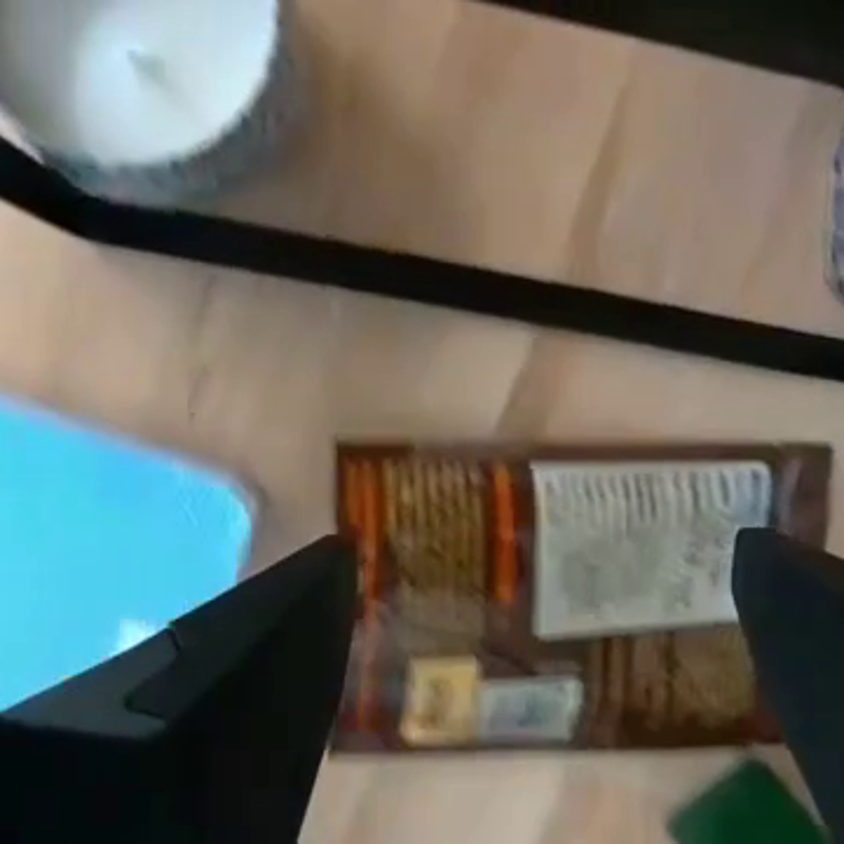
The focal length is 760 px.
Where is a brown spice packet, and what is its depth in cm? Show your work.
Location: (575, 584)
Opposite edges: (582, 446), (582, 746)
Apparent size = 746 − 446 = 300 px
Physical size ≈ 7.3 cm
Depth = focal length × physical size ÷ apparent size = 760 × 7.3 ÷ 300 = 18.5 cm
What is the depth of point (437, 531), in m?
0.169
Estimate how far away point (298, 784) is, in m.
0.078
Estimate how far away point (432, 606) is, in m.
0.171
